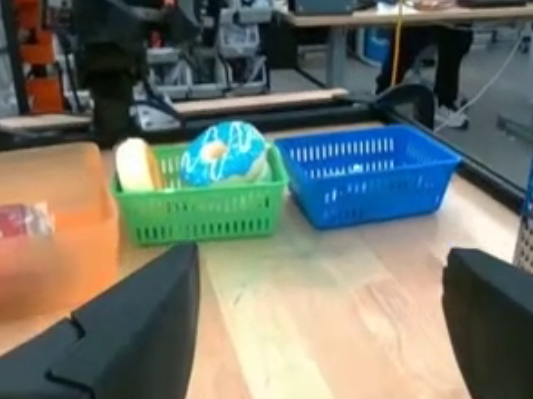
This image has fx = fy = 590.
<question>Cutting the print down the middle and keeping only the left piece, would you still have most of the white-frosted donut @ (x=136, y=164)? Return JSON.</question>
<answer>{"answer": "yes"}</answer>
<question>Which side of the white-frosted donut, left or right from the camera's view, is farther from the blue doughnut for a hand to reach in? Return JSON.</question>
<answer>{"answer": "left"}</answer>
